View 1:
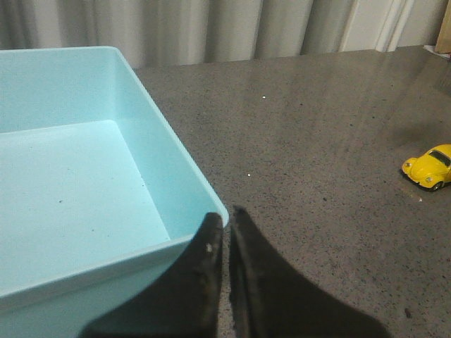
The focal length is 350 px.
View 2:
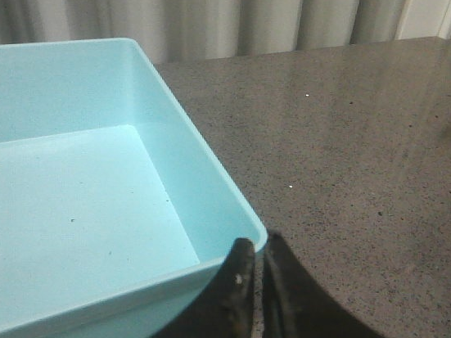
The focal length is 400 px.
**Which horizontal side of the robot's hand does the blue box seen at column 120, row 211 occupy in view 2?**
left

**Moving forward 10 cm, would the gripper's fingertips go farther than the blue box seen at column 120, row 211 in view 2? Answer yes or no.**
no

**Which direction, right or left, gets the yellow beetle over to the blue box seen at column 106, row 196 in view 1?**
left

